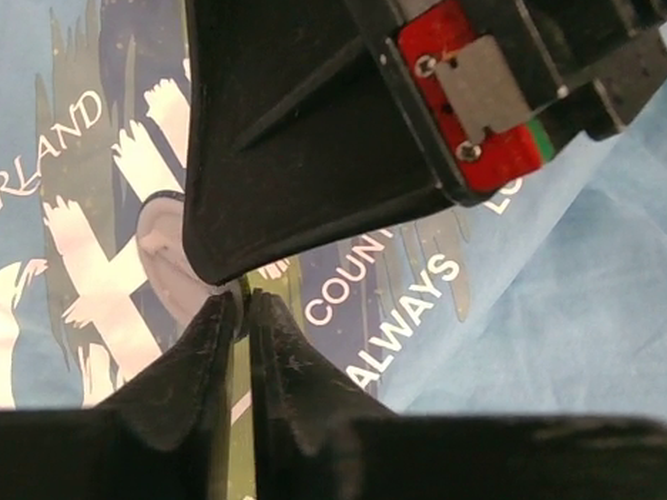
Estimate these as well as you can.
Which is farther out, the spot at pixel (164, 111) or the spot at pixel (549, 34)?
spot at pixel (164, 111)
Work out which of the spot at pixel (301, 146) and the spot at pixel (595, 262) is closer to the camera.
spot at pixel (301, 146)
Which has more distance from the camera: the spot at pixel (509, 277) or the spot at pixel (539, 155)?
spot at pixel (509, 277)
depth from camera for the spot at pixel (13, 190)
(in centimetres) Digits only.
27.7
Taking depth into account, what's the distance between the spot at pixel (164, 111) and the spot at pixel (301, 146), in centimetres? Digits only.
21.0
